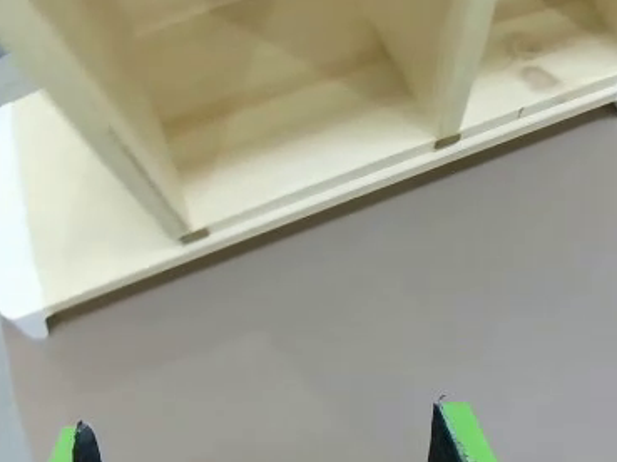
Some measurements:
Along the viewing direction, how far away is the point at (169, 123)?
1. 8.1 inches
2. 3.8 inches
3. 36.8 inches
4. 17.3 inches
4.
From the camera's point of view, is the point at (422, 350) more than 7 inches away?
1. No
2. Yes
2.
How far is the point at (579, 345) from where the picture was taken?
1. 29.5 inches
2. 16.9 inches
2.
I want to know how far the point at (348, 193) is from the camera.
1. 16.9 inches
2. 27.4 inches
1.
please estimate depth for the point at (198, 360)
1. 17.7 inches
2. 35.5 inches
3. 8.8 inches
1.
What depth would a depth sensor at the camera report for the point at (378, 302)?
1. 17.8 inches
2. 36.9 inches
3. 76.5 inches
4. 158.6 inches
1.
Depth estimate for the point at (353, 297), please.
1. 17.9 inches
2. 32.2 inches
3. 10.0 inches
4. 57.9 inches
1.
